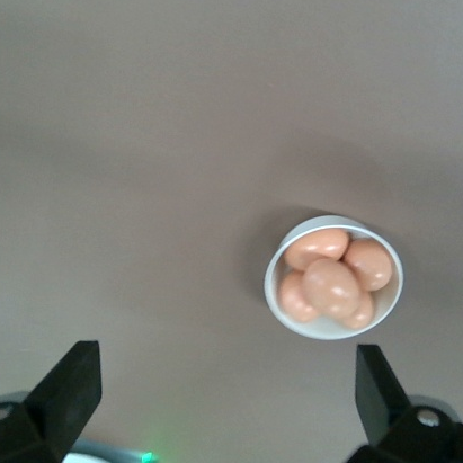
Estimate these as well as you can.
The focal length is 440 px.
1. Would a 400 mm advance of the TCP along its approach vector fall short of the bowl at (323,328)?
no
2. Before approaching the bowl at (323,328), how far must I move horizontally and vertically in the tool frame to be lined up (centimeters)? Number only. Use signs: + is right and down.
+7.2, +9.2
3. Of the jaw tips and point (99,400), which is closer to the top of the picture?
the jaw tips
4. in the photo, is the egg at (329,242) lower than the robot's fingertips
no
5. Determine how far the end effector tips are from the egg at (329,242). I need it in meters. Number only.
0.225
